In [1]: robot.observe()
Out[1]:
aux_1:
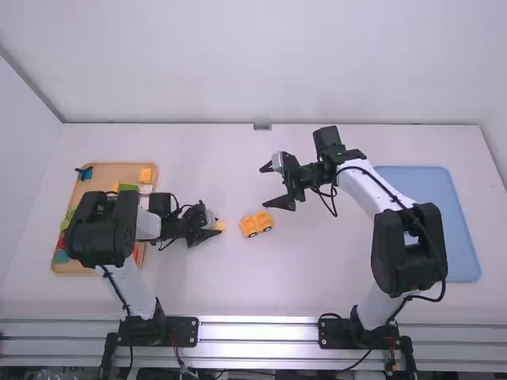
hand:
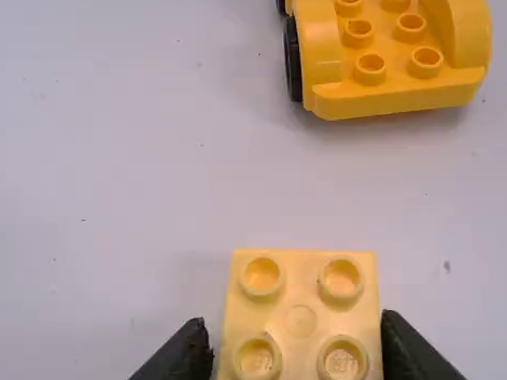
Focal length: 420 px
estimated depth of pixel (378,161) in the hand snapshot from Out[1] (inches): 5.0
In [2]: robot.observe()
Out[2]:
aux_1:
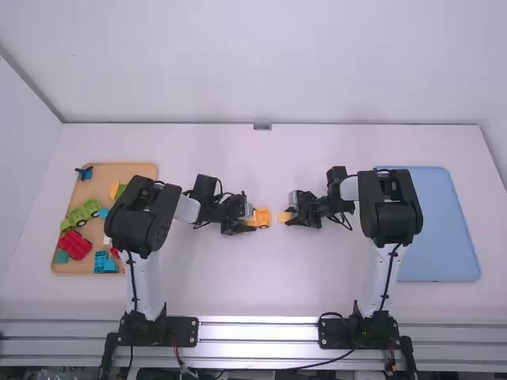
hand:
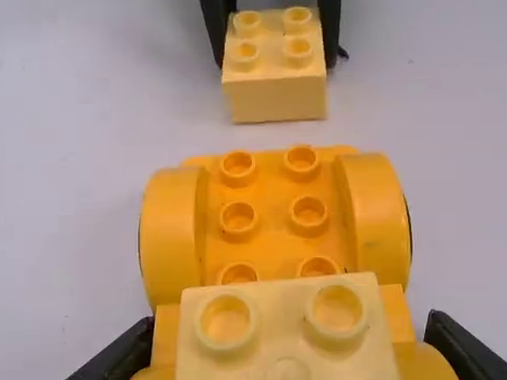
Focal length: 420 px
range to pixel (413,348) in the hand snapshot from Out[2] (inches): 2.8
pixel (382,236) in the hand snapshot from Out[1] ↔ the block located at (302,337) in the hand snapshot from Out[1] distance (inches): 1.7
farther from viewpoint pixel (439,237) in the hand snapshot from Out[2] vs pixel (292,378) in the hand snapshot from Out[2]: pixel (439,237) in the hand snapshot from Out[2]
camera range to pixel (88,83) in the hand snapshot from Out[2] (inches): 6.6
